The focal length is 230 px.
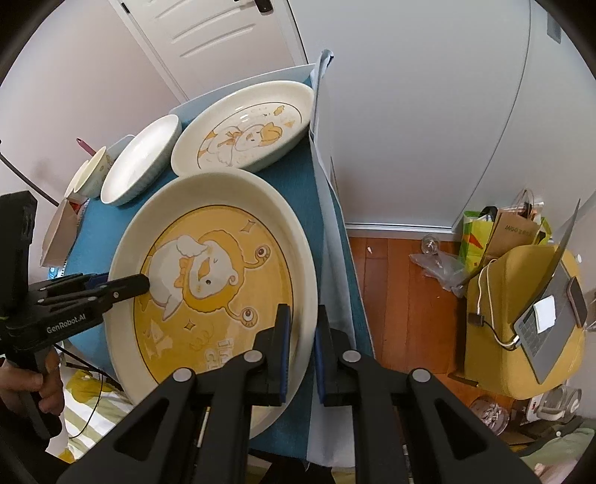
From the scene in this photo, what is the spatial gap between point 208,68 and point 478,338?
1687 mm

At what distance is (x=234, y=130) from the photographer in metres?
0.248

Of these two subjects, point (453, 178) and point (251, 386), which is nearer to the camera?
point (251, 386)

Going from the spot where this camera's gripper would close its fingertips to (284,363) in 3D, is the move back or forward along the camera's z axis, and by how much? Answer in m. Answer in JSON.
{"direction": "back", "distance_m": 0.051}

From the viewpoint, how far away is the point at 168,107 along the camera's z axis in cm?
106.8

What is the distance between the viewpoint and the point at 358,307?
4.25 inches

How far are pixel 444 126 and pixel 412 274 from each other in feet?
1.675

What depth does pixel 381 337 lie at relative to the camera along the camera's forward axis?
69.5 cm

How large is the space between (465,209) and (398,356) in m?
0.535

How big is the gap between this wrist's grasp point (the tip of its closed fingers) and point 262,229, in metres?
0.063

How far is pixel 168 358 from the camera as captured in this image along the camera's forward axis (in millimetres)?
147

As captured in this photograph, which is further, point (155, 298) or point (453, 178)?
point (453, 178)

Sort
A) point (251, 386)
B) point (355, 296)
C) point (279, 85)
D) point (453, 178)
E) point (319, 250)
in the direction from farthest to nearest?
point (453, 178)
point (279, 85)
point (319, 250)
point (355, 296)
point (251, 386)

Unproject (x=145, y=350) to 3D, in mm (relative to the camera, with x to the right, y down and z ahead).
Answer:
(-130, 85, 154)

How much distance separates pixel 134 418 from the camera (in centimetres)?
4.3

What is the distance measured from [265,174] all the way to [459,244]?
832 millimetres

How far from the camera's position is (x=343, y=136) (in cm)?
49.6

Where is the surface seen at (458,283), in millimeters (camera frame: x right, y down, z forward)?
(541, 110, 636)

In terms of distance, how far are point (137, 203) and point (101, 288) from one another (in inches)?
7.32

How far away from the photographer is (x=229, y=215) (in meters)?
0.167

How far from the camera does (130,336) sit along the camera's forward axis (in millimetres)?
157

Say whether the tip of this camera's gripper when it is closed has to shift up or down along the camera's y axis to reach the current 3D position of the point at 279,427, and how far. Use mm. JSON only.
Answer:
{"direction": "down", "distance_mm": 84}

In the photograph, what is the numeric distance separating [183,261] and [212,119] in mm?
210

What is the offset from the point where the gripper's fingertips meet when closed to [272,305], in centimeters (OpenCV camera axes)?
(-1.6, -0.3, 1.1)

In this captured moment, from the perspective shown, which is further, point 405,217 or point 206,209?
point 405,217

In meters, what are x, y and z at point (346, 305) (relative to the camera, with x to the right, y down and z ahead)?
(0.024, 0.027, 0.113)

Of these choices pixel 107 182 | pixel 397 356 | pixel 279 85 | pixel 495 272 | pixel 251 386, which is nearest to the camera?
pixel 251 386
